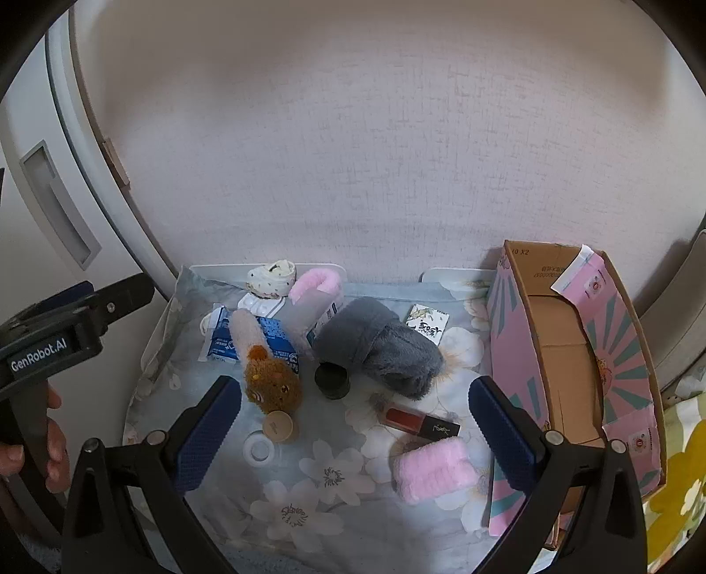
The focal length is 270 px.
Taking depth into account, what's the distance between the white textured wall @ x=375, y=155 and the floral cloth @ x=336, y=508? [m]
That's roughly 0.33 metres.
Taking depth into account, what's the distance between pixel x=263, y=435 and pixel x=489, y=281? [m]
That's roughly 0.33 metres.
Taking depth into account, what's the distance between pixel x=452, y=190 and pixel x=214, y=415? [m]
That's roughly 0.27 metres.
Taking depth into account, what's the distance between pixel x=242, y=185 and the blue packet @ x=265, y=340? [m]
That's roughly 0.17 metres.
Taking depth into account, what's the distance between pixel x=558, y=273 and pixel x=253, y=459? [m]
That's roughly 0.42 metres.
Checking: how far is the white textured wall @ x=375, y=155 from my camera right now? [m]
0.23 metres from the camera.
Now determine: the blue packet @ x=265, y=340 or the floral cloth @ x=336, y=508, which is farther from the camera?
The blue packet is the farther one.
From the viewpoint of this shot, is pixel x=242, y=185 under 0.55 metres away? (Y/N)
Y
